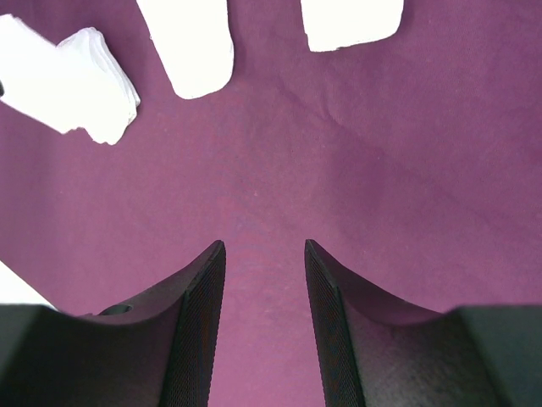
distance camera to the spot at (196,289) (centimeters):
9
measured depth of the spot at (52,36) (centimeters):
25
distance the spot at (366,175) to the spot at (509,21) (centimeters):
10
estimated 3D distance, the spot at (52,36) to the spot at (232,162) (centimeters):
17
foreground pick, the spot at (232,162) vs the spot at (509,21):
spot at (509,21)
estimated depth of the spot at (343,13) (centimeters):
17
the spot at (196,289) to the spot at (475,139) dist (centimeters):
16
